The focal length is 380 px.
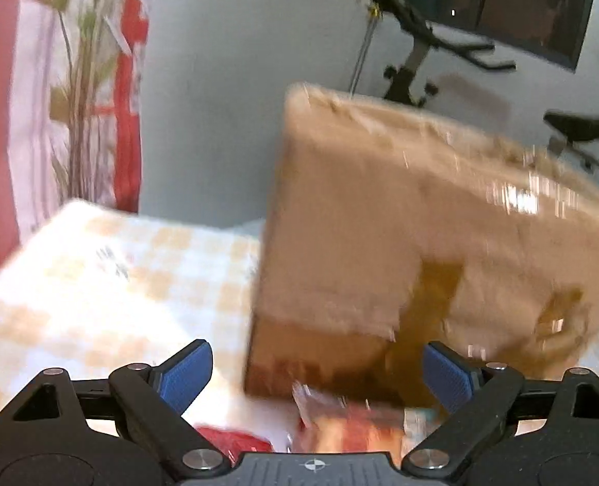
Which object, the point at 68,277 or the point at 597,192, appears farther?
the point at 68,277

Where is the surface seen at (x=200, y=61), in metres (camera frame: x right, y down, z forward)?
(-0.310, -0.563, 1.070)

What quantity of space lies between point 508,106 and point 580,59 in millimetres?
370

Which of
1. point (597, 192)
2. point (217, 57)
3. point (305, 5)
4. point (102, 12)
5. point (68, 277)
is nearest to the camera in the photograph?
point (597, 192)

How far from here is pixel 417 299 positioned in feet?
0.790

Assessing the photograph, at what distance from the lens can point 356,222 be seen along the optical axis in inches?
8.60

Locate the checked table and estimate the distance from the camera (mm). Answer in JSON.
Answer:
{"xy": [108, 277], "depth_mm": 392}

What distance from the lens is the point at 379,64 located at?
63.45 inches

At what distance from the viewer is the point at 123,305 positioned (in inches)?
14.26

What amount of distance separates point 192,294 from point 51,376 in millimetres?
322

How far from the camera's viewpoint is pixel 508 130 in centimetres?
129.8

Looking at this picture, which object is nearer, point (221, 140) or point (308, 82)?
point (221, 140)

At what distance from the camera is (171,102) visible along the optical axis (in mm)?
1066

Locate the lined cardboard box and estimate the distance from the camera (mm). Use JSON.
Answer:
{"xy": [428, 241], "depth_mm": 220}

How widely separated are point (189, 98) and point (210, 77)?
0.095m

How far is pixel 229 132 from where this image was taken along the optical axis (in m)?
1.301

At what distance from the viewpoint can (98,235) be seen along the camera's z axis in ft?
1.503

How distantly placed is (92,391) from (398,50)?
1.794m

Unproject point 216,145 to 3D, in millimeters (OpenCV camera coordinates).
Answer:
(-290, -337, 1288)
